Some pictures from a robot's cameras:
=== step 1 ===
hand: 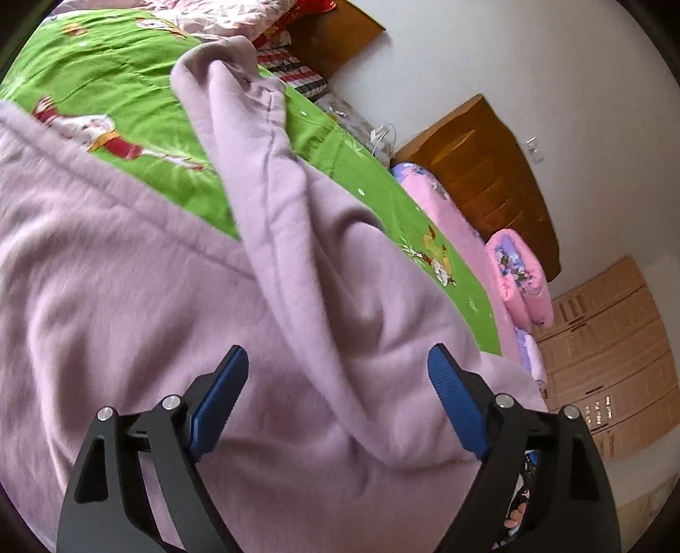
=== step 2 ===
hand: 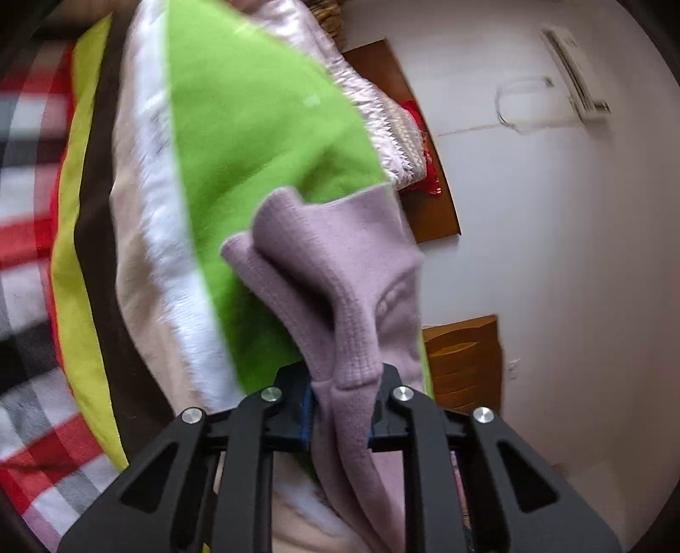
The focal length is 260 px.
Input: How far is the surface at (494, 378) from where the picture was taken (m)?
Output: about 1.652 meters
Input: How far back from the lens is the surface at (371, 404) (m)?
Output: about 0.079 meters
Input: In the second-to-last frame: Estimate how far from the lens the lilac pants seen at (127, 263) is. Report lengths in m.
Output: about 0.100 meters
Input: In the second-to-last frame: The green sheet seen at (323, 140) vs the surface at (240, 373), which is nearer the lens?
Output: the surface at (240, 373)
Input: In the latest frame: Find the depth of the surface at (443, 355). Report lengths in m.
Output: about 1.643 meters
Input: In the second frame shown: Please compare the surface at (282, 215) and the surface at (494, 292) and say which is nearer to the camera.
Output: the surface at (282, 215)
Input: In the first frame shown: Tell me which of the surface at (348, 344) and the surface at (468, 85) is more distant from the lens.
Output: the surface at (468, 85)
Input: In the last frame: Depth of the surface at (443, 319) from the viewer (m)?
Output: about 1.735 meters
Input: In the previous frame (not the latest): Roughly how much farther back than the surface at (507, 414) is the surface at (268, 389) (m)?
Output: about 0.071 meters
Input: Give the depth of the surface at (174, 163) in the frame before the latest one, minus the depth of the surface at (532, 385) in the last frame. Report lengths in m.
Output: -1.524 meters
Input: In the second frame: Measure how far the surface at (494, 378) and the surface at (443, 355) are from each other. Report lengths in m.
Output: about 0.529 meters
